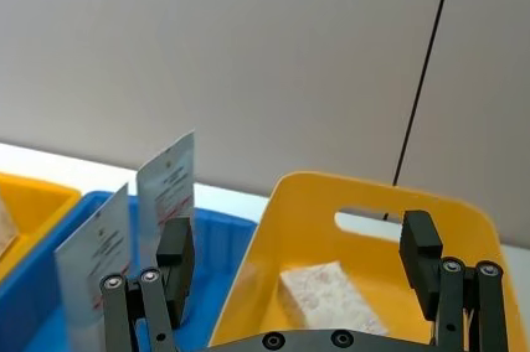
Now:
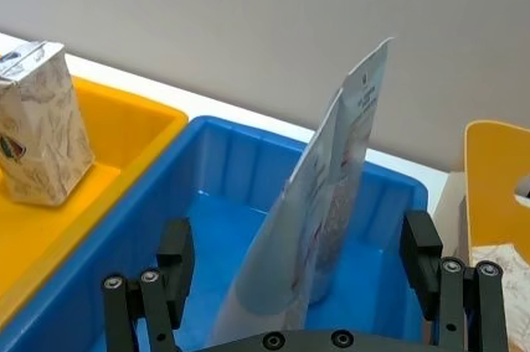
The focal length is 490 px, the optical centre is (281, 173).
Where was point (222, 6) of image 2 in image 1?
[119, 96]
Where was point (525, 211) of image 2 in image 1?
[347, 235]
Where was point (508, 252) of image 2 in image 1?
[333, 268]
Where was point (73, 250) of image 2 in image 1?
out of view
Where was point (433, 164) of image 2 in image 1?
hidden
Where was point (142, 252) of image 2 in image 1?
[42, 299]
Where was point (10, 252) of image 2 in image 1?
out of view
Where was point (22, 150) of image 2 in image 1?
out of view
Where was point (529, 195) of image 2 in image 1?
[384, 218]
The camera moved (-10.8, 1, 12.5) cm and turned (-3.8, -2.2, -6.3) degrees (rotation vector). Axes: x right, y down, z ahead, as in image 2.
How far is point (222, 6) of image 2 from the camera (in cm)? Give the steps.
Same point in image 1: (119, 96)
Lens distortion: small
With the camera's turn undone = (119, 96) rotated by (3.8, 2.2, 6.3) degrees = (149, 47)
Shift in x = 149 - 222 = -73 px
Pixels from centre = 149 - 281 = -132 px
Depth = (focal length * move right - pixels from centre * move ahead) / shift = (490 * (-10.8) - (-132) * 12.5) / (-73) = (-5292 - (-1650)) / (-73) = -3642 / (-73) = 49.9 cm
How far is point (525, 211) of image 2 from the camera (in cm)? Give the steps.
Same point in image 1: (347, 235)
Lens distortion: small
With the camera's turn undone = (347, 235) rotated by (3.8, 2.2, 6.3) degrees = (360, 210)
Shift in x = 360 - 525 = -165 px
Pixels from centre = 360 - 281 = 79 px
Depth = (focal length * move right - pixels from centre * move ahead) / shift = (490 * (-10.8) - 79 * 12.5) / (-165) = (-5292 - 987.5) / (-165) = -6279.5 / (-165) = 38.1 cm
